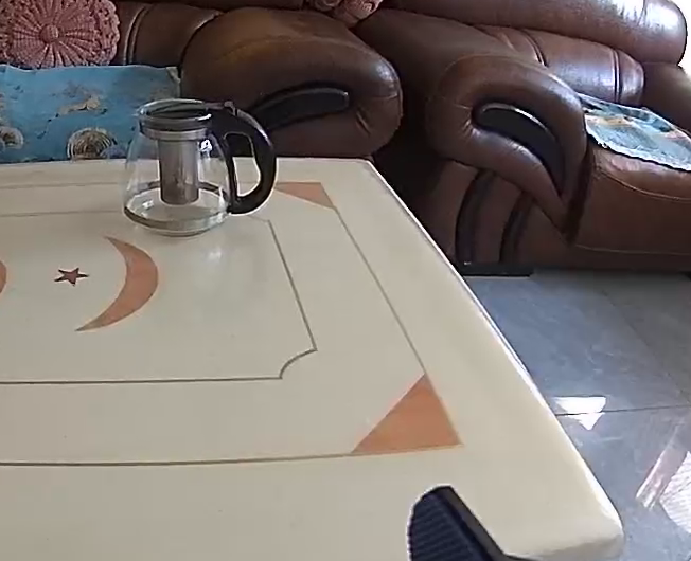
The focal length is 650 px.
**How much distance lies between point (261, 529) and point (553, 451), point to point (cm)?**
27.4 centimetres

**Give the pixel coordinates of the cream table.**
(48, 422)

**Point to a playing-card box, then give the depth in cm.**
no playing-card box in this image

